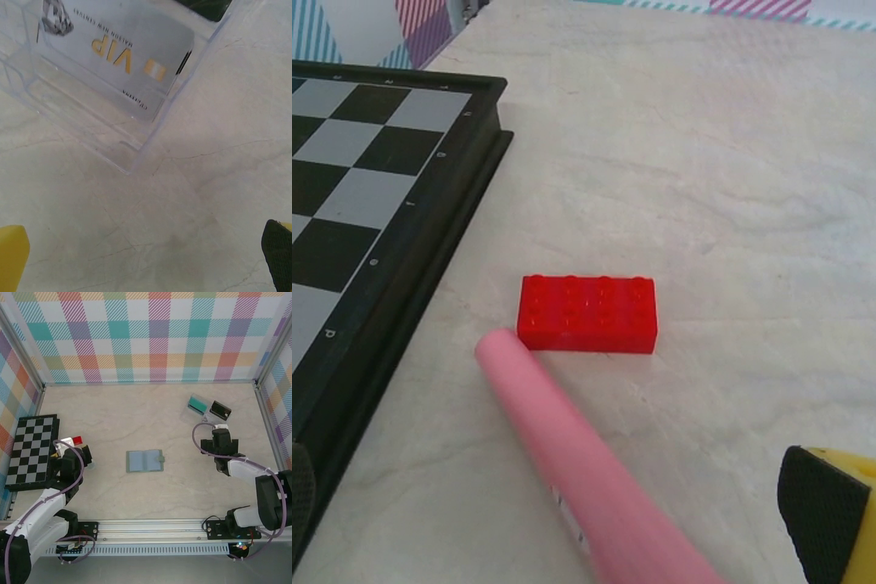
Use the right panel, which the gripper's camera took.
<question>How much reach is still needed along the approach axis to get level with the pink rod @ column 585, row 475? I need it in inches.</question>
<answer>The fingertips would come level with the pink rod @ column 585, row 475 after a forward move of 2.1in.</answer>
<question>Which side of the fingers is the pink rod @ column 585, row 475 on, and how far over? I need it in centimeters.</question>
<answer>Measured left/right from the fingertips, the pink rod @ column 585, row 475 sits 1.5cm to the right.</answer>
